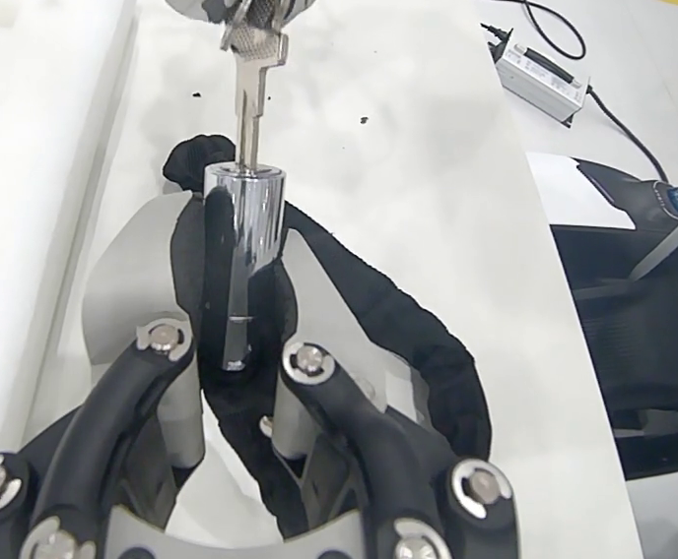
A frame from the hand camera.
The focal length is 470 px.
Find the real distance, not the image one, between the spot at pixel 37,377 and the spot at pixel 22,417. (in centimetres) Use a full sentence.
The real-world distance between the spot at pixel 37,377 and the spot at pixel 22,417 is approximately 3.0 centimetres.

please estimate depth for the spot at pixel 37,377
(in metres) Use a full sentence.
Relative to the camera, the spot at pixel 37,377 sits at a depth of 0.178 metres.

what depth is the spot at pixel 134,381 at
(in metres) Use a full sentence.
Measured from the camera, the spot at pixel 134,381 is 0.072 metres away.

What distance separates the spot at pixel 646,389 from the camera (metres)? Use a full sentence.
The distance from the camera to the spot at pixel 646,389 is 0.663 metres.

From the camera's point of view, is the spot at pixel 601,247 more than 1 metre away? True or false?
False.

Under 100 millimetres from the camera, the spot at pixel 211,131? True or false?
False.

